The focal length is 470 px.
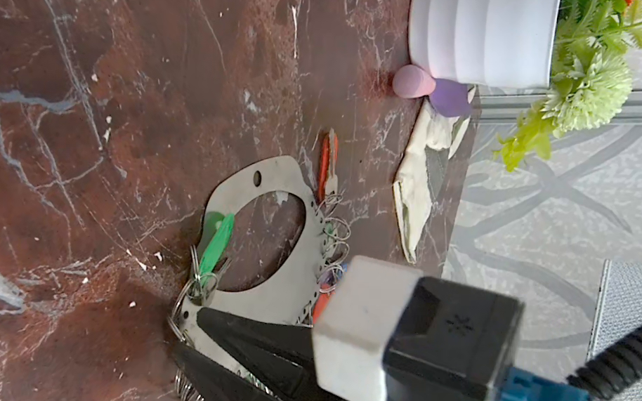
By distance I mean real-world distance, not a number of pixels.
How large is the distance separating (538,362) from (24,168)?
82.4cm

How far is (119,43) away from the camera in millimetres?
185

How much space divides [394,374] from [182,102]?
0.513 ft

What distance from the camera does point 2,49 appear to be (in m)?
0.140

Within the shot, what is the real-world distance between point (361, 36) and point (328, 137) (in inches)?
3.44

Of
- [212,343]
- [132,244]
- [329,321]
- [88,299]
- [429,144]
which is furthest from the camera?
[429,144]

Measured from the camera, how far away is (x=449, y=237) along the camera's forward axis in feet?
2.742

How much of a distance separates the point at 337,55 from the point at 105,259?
9.56 inches

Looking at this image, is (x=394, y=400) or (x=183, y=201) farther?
(x=183, y=201)

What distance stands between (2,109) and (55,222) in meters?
0.041

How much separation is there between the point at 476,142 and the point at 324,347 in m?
0.890

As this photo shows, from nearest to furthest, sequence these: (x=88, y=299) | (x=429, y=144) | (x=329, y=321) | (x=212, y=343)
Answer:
1. (x=329, y=321)
2. (x=88, y=299)
3. (x=212, y=343)
4. (x=429, y=144)

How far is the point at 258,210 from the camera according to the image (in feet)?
0.965

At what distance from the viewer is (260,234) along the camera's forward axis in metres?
0.299

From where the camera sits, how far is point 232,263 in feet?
0.895

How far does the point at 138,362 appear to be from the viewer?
205 mm

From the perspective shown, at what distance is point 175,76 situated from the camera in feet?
0.712

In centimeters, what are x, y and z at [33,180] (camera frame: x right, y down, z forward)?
(-10.1, -0.8, 15.1)

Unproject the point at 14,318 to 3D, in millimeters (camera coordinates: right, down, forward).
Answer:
(-109, 38, 146)

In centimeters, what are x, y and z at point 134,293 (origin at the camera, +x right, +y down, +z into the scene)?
(-8.5, 3.9, 20.1)

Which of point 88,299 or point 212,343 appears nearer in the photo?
point 88,299

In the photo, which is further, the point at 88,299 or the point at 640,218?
the point at 640,218

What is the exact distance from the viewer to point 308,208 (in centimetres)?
35.1
